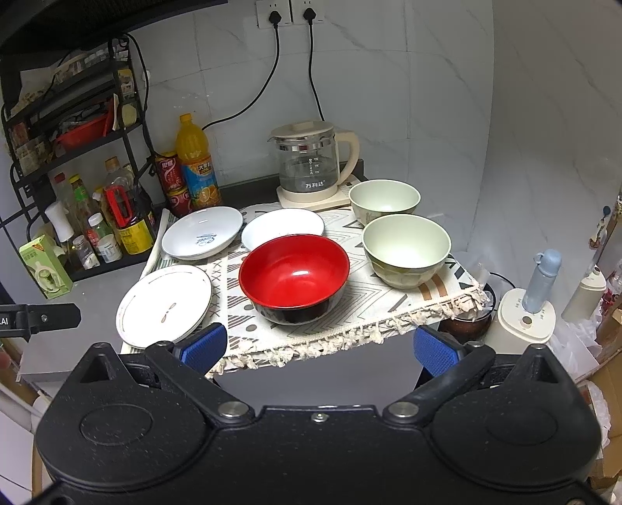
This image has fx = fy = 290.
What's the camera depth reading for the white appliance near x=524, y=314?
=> 67.9 cm
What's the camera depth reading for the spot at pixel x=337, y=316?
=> 44.5 cm
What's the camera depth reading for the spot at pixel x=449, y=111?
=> 81.4 cm
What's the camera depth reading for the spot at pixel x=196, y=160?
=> 63.4 cm
